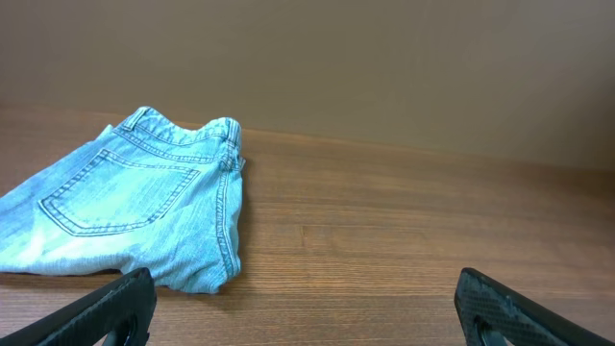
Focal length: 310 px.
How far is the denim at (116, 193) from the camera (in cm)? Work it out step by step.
Real size ≈ 22.8 cm
Edges: (22, 183), (240, 207)
Size in pixels = √((240 − 22)² + (207 − 183)²) = 219 px
Depth = focal length × real size / size in pixels = 310 × 22.8 / 219 = 32.3 cm
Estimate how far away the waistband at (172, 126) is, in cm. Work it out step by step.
Real size ≈ 15.5 cm
Edges: (124, 120), (240, 136)
Size in pixels = √((240 − 124)² + (136 − 120)²) = 117 px
Depth = focal length × real size / size in pixels = 310 × 15.5 / 117 = 41.1 cm
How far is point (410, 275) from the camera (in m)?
0.35
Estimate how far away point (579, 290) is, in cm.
37.8
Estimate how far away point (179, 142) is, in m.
0.44
